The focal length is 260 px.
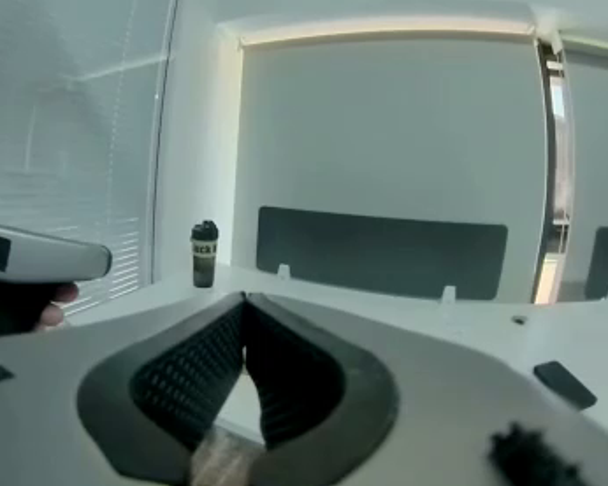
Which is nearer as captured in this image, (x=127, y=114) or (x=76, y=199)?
(x=76, y=199)

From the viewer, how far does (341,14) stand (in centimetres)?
77.5

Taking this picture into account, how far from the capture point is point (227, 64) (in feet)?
3.057

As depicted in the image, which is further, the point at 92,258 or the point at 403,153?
the point at 403,153

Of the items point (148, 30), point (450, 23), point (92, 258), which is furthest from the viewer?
point (450, 23)

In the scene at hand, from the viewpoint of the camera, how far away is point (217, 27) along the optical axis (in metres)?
0.812

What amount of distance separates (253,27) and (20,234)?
3.870 feet

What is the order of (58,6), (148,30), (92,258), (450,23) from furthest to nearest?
1. (450,23)
2. (148,30)
3. (58,6)
4. (92,258)

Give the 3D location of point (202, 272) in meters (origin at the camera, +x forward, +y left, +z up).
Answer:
(0.804, 0.307, -0.103)

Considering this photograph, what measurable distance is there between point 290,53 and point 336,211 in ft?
2.289

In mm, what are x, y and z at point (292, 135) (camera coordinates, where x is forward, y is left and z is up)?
(1010, 37, 427)

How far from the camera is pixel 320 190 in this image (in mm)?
1036

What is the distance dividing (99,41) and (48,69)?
0.171m

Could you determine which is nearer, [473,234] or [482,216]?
[473,234]

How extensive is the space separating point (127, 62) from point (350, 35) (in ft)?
2.842

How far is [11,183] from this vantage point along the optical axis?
34.4cm

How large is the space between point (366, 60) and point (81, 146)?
3.404 feet

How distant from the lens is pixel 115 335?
0.069 meters

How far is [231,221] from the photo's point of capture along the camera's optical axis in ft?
3.778

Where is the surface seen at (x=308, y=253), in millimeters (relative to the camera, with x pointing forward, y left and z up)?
(920, -15, -36)

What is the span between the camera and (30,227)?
1.352ft

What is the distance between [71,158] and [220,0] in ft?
3.091

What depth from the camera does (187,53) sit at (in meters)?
0.702
